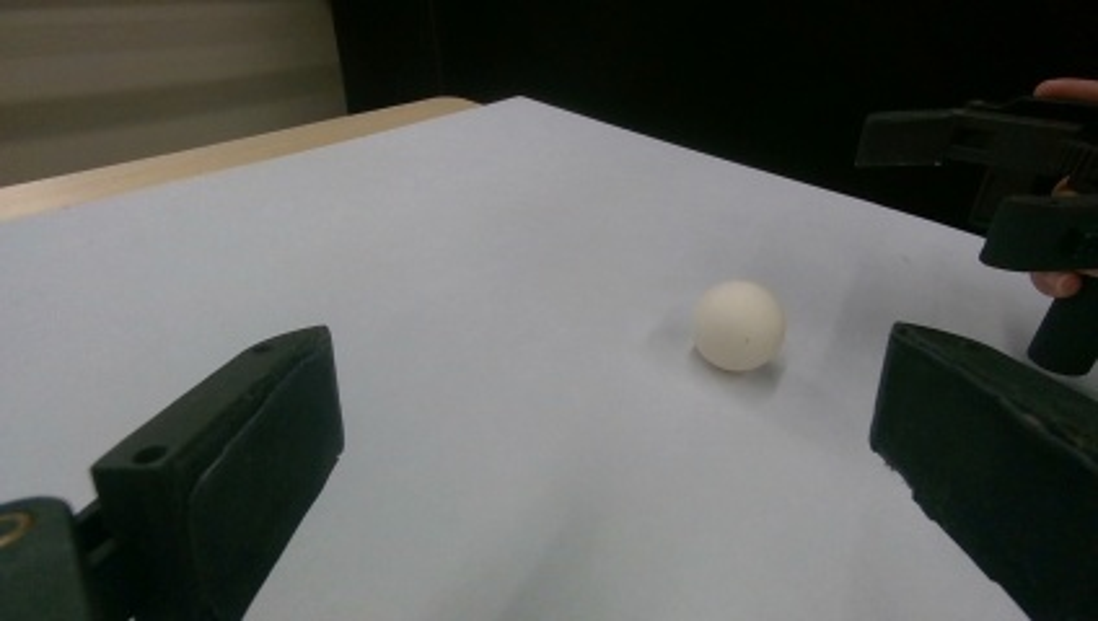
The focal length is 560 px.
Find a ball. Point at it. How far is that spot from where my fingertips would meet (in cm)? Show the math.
Where the fingertips would meet: pixel (597, 348), depth ≈ 11.4 cm
Ball: pixel (736, 322), depth ≈ 23.5 cm
Forward = object depth - fingertip depth = 23.5 - 11.4 = 12.1 cm
Right of the fingertips ≈ 6.9 cm
Down from the fingertips ≈ -0.3 cm
Total distance = sqrt(forward^2 + right^2 + down^2) = sqrt(12.1^2 + 6.9^2 + (-0.3)^2) = 13.9 cm
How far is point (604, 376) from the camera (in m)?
0.25
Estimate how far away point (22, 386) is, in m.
0.21
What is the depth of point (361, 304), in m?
0.27
